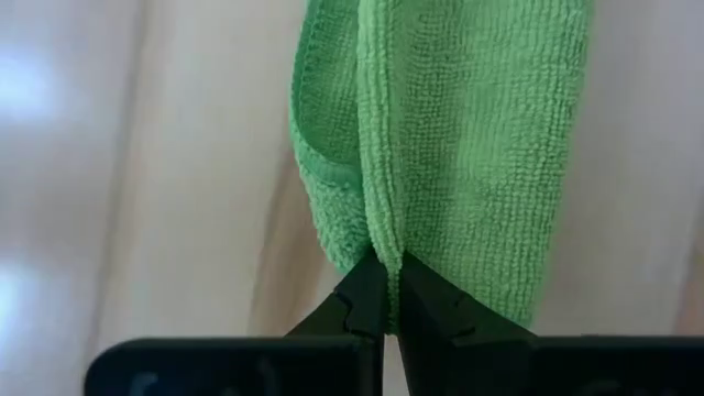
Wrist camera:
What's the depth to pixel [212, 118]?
116 mm.

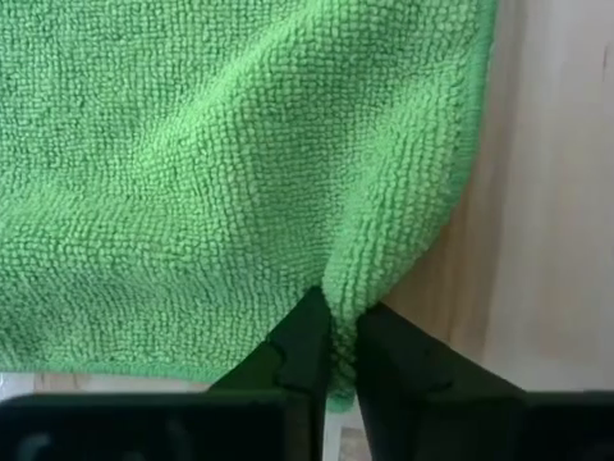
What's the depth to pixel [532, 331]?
100 mm.

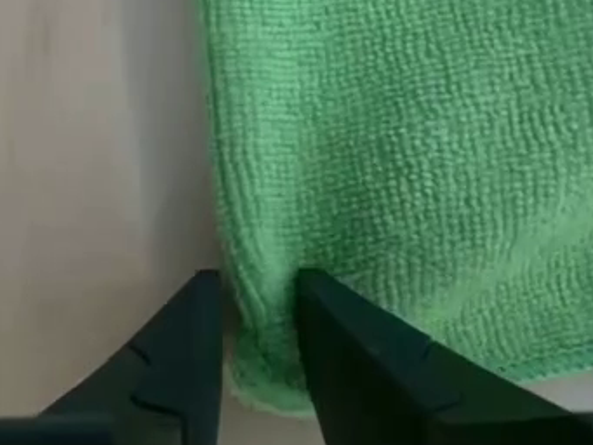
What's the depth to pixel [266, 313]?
105 mm.

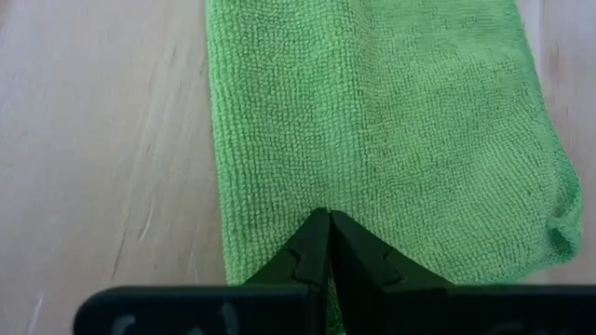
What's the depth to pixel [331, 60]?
111 mm.

